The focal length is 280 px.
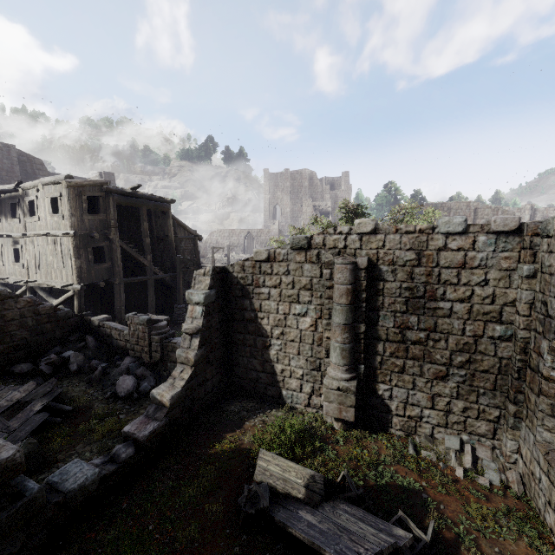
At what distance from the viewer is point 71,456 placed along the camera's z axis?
791 cm

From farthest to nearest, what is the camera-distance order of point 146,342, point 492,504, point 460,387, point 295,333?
point 146,342 > point 295,333 > point 460,387 > point 492,504

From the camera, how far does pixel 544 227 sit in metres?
6.45

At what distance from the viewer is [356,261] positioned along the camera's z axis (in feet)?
27.7

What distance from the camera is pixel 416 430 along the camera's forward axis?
8602 mm

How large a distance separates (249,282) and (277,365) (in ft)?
10.8

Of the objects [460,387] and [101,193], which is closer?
[460,387]

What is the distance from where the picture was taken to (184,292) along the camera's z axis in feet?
72.6

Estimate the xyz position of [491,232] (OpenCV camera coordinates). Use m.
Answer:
(5.61, -1.17, 7.28)

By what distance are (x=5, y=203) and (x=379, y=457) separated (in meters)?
24.1

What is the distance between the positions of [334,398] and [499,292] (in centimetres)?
552

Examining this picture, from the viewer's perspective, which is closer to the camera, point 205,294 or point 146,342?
point 205,294

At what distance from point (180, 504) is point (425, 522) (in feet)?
17.8

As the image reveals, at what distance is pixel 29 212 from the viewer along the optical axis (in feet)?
53.4

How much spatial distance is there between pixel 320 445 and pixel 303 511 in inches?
104

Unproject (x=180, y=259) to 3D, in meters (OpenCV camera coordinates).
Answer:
(-6.76, -1.24, 19.41)

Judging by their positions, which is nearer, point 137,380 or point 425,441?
point 425,441

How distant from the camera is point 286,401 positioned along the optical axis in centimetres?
1042

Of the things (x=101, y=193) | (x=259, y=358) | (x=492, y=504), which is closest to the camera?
(x=492, y=504)

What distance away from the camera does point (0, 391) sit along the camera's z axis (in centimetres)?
959

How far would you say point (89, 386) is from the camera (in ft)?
37.8

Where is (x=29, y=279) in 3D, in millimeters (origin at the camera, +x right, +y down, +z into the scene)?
(-14982, 131, 16734)

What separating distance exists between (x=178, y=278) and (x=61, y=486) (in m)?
14.7
